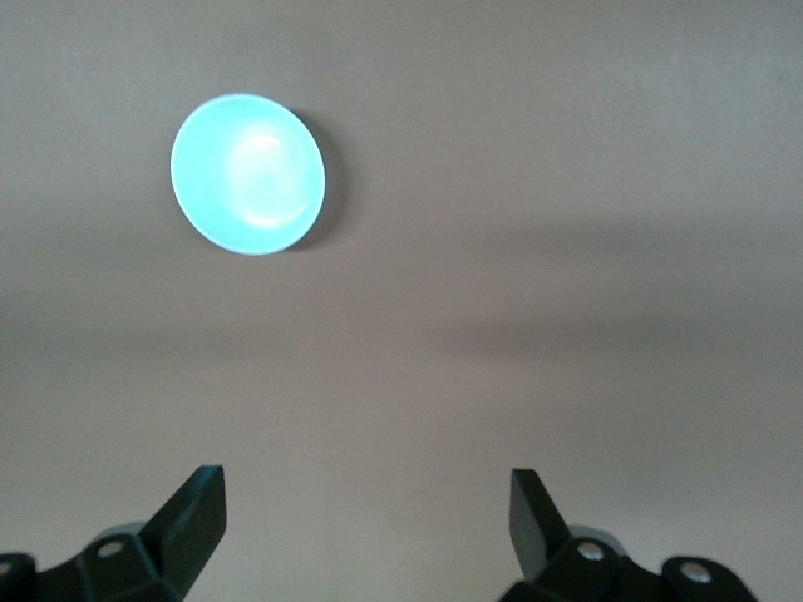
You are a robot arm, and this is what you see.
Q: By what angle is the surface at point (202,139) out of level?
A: 44°
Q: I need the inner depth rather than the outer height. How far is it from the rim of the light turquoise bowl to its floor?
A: 3.4 cm
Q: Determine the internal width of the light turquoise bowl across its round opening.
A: 11.3 cm
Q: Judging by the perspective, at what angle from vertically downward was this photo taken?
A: 17°
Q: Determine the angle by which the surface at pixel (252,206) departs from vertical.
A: 85°
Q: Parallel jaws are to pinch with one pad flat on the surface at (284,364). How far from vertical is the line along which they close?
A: 0°
